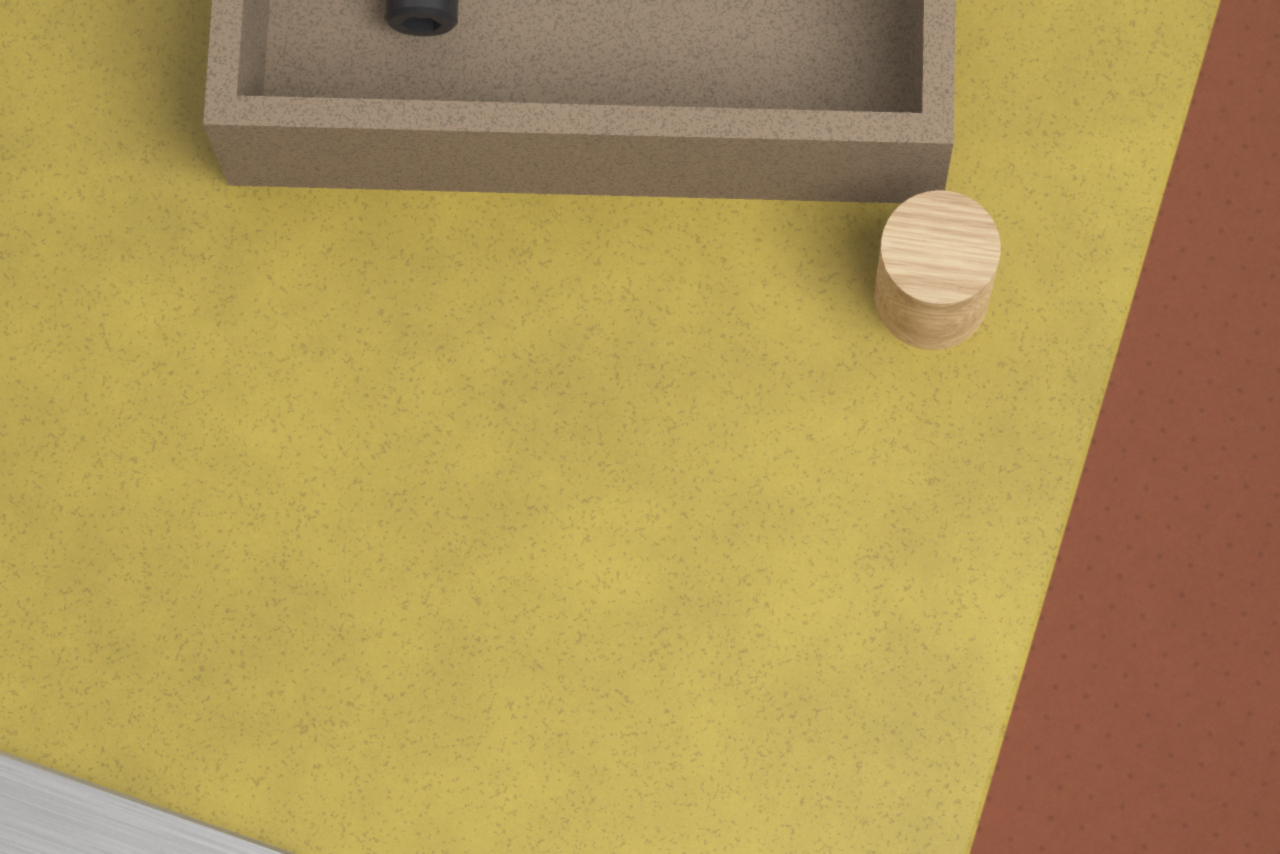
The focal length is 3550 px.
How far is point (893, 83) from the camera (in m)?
1.495
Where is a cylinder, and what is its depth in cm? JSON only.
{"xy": [936, 269], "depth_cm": 140.9}
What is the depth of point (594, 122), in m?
1.418
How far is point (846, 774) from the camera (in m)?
1.422
